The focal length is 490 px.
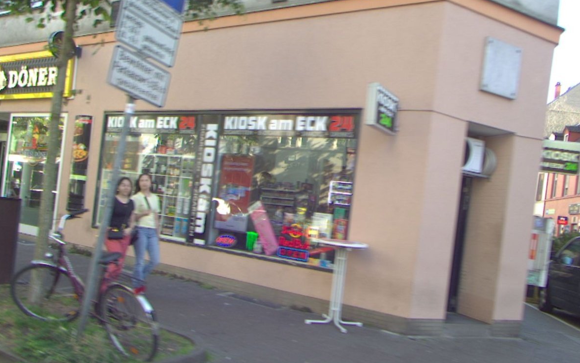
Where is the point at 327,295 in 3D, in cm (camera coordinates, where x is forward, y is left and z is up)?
(693, -55, -160)

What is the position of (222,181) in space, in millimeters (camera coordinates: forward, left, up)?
(8370, 1157, -2)

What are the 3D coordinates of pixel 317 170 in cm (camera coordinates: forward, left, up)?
(1307, -74, 28)

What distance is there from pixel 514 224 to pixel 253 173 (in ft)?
13.4

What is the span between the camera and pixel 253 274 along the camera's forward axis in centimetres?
771

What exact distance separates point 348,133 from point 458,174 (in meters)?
1.63

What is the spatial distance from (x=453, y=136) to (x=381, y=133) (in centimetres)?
96

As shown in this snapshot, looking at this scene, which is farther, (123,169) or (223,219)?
(123,169)

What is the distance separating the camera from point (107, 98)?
1015 cm

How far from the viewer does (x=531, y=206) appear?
714cm

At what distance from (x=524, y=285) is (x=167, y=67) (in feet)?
19.3

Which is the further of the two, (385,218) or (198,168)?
(198,168)

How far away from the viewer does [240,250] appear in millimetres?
8153

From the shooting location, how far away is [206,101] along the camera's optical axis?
28.4 ft

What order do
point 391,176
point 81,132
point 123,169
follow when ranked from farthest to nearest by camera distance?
point 81,132
point 123,169
point 391,176

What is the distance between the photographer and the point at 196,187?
8.52m

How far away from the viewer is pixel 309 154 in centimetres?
1270

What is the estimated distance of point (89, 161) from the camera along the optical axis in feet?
33.7

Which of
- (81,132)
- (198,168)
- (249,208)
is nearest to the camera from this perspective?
(249,208)

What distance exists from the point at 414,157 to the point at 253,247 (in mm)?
3097

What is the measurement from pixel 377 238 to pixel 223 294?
2.66 meters

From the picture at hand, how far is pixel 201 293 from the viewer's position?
7510 mm

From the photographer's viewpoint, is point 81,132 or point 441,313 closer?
point 441,313
